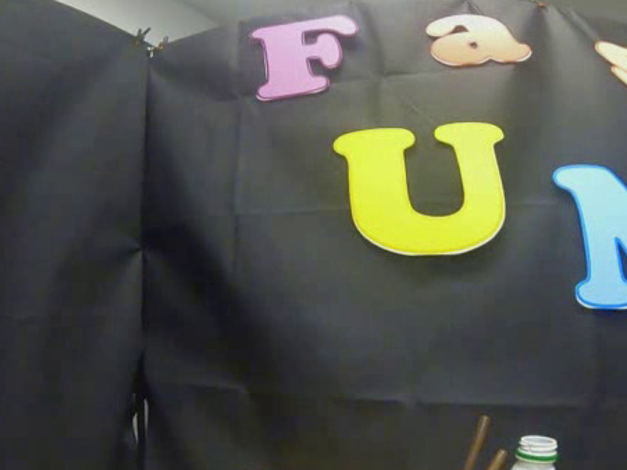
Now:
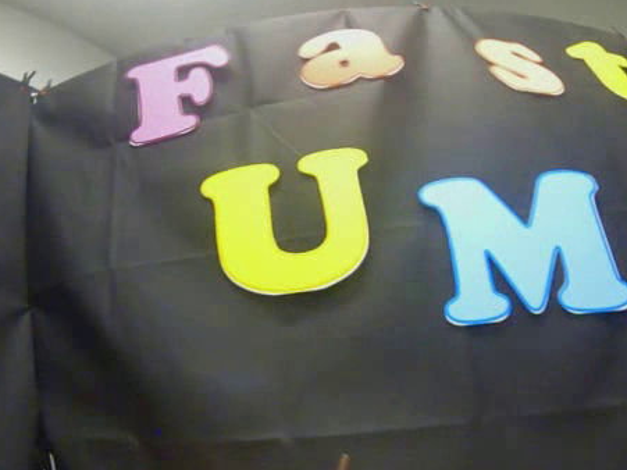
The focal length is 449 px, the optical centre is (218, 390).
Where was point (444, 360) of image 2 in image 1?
[570, 341]
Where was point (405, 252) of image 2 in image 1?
[537, 229]
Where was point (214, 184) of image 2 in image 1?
[348, 142]
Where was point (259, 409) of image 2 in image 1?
[383, 369]
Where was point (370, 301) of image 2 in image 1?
[501, 273]
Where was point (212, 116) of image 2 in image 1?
[341, 79]
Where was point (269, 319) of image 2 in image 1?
[398, 279]
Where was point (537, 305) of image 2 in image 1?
out of view
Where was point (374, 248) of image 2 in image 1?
[510, 221]
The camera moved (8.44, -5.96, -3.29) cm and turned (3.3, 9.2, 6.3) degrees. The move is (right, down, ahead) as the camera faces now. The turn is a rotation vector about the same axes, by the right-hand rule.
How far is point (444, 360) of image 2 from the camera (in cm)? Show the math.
In image 1: (570, 341)
Lens distortion: too large to triangulate
Depth ≈ 66.1 cm
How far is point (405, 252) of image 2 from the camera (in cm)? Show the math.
In image 1: (537, 229)
Lens distortion: too large to triangulate
Depth ≈ 67.7 cm
